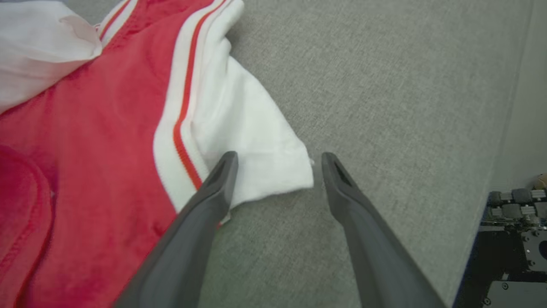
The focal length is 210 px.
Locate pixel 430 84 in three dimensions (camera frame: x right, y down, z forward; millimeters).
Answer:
(101, -40, 131)

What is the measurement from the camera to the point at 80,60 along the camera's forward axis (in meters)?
0.131

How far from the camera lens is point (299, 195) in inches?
4.22

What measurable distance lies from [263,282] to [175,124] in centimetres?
8.9

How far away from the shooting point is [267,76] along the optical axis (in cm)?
13.2

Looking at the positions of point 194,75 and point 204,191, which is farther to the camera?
point 194,75

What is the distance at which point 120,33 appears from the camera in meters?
0.142

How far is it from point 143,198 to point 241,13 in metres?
0.125

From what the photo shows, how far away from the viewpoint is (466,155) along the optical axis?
120 millimetres

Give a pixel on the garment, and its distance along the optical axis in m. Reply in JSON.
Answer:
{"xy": [85, 128], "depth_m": 0.119}

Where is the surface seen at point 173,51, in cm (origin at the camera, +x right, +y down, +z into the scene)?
(-6.0, -5.7, 12.4)

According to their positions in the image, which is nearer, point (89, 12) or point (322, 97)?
point (322, 97)

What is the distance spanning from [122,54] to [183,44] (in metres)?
0.048

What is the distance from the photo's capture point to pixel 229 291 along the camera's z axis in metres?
0.094

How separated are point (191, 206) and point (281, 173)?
0.045 metres

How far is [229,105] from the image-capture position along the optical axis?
4.24 inches

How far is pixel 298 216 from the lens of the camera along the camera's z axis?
0.342 ft

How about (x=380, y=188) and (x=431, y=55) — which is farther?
(x=431, y=55)
